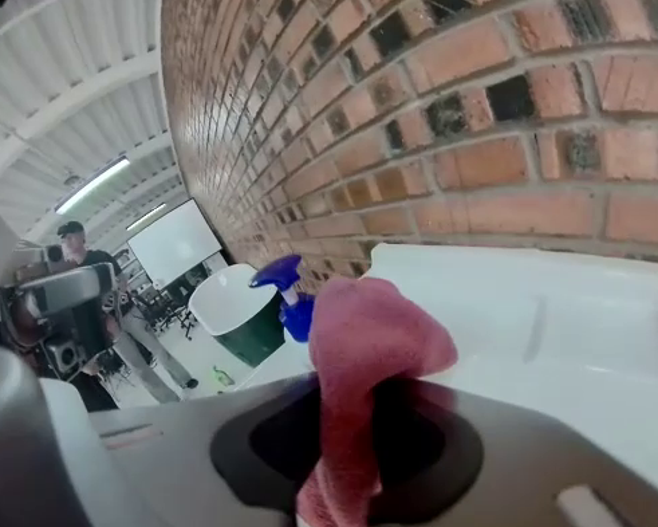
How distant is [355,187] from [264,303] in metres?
1.100

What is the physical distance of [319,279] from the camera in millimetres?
769

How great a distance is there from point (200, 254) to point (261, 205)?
291.0 cm

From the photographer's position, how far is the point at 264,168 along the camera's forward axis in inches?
23.12

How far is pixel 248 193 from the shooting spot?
0.840 m

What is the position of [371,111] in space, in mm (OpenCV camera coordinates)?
(55, -213, 242)

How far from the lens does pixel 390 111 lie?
0.223 metres

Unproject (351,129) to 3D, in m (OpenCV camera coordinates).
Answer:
(0.032, -0.211, 0.285)

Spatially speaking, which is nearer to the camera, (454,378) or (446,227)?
(454,378)

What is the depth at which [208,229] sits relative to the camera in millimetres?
3056

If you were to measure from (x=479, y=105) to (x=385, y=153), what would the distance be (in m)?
0.142

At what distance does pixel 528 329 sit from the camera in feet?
0.466

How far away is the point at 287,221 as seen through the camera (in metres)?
0.684

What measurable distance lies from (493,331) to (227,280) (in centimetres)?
217.2

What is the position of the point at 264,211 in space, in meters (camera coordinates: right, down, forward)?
(-0.261, -0.212, 0.798)

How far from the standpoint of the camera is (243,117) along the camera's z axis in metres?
0.512

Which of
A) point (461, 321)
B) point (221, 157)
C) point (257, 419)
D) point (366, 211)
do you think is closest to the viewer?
point (257, 419)

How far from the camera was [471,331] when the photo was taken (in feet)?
0.620

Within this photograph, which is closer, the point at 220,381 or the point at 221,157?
the point at 221,157

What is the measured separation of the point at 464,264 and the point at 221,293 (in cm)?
209.7

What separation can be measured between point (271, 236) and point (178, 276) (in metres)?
3.012

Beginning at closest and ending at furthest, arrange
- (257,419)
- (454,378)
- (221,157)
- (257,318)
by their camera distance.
1. (257,419)
2. (454,378)
3. (221,157)
4. (257,318)

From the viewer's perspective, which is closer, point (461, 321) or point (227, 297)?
point (461, 321)
